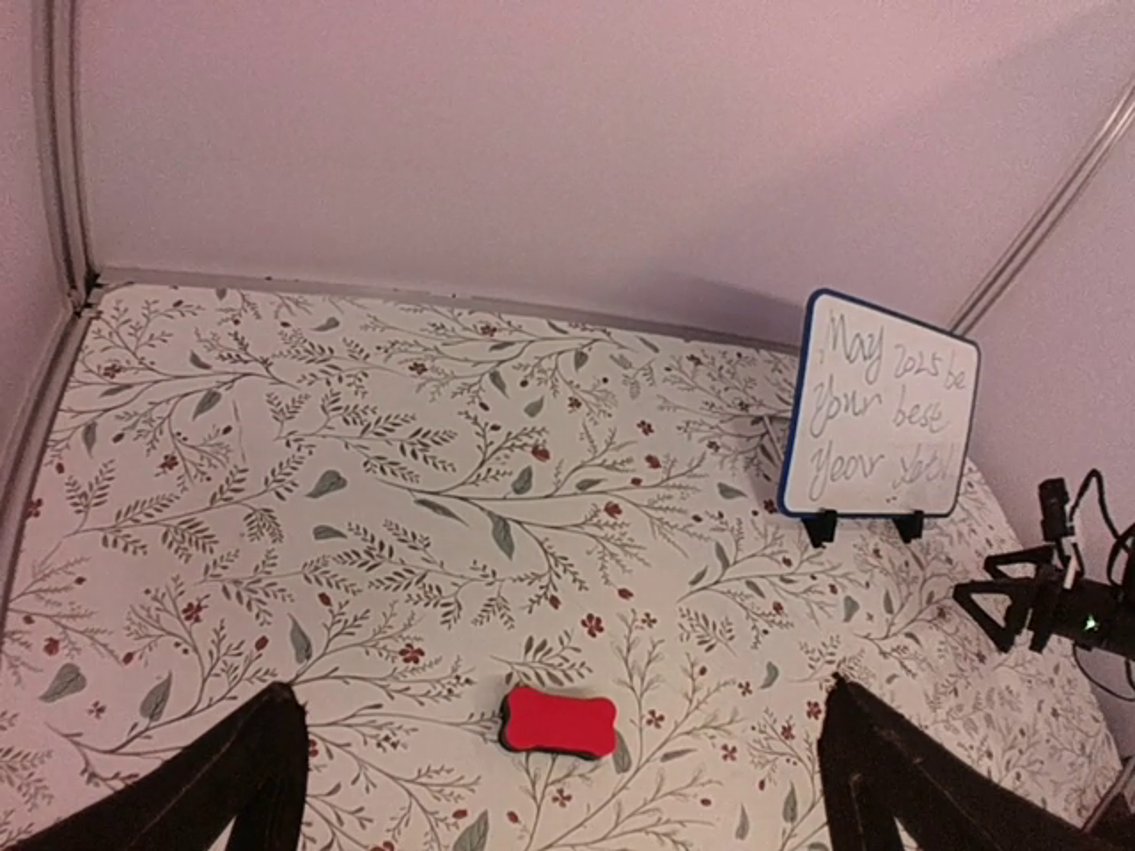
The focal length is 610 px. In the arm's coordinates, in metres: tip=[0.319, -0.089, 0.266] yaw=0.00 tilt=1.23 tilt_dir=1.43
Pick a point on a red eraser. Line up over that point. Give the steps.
Red eraser: at (538, 722)
Going straight down, the gripper lands at: (390, 822)
Offset right in the picture ≈ 0.079 m
Offset up in the picture ≈ 0.068 m
Picture right, in the arm's axes = (cos(yaw), sin(yaw)) = (cos(0.00), sin(0.00)) = (1.000, 0.000)
Picture up, in the arm's axes = (-sin(yaw), cos(yaw)) = (0.000, 1.000)
Move = offset right × picture right + offset up × picture up = 0.079 × (1.000, 0.000) + 0.068 × (0.000, 1.000) = (0.079, 0.068) m
New position = tip + move = (0.319, -0.089) + (0.079, 0.068) = (0.398, -0.021) m
Length of the move = √(0.079² + 0.068²) = 0.104 m
Lined up before the move (within 0.02 m)? 0.104 ≥ 0.02, so no
